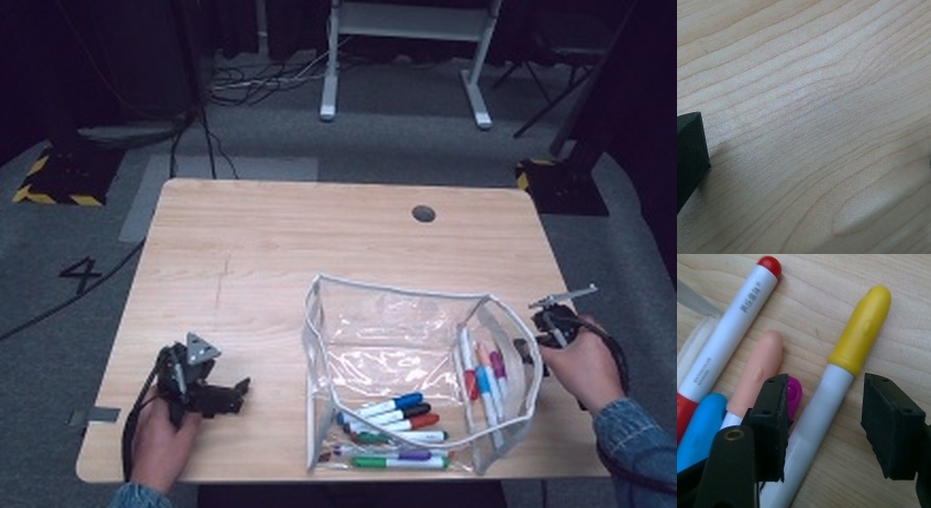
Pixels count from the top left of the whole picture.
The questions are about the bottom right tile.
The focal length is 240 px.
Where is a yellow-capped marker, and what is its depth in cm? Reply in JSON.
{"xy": [861, 327], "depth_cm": 11.5}
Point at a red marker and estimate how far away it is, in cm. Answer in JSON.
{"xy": [731, 315], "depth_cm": 12.8}
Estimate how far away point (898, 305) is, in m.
0.129
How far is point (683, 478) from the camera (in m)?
0.062
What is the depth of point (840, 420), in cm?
12.4
